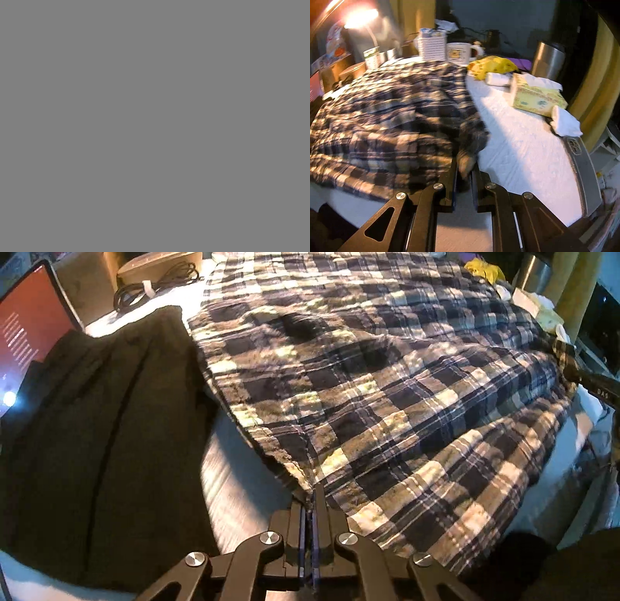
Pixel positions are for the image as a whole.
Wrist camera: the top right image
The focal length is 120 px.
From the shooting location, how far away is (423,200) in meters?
0.062

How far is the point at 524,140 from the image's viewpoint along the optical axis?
0.175m

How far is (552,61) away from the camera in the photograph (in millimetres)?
190

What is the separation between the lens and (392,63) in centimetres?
38.0

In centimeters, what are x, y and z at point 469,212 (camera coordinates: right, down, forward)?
(0.7, 8.5, 10.8)

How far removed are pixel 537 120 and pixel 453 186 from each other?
0.213m

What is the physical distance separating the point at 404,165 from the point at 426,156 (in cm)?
2.9

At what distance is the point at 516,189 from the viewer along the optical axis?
126mm

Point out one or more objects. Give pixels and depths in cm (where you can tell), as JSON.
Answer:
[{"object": "yellow bag", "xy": [492, 67], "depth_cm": 27.7}, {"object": "white basket", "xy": [432, 46], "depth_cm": 33.6}, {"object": "steel tumbler", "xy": [548, 60], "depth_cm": 19.7}, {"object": "mug", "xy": [459, 52], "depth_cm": 36.3}, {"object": "glowing lamp", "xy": [360, 19]}, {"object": "white folded cloth", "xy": [565, 124], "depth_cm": 16.8}]

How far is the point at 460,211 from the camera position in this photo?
10.8 cm

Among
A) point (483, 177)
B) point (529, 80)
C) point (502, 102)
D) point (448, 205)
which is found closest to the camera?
point (448, 205)

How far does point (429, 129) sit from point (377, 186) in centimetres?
10.1

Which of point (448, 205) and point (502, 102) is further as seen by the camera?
point (502, 102)

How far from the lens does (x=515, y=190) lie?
125 millimetres

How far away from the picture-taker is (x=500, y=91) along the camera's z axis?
0.873 ft

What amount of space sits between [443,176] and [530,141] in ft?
0.503

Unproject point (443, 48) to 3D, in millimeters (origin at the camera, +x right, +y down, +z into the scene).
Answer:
(-73, -302, 349)

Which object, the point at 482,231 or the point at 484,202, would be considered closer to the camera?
the point at 484,202
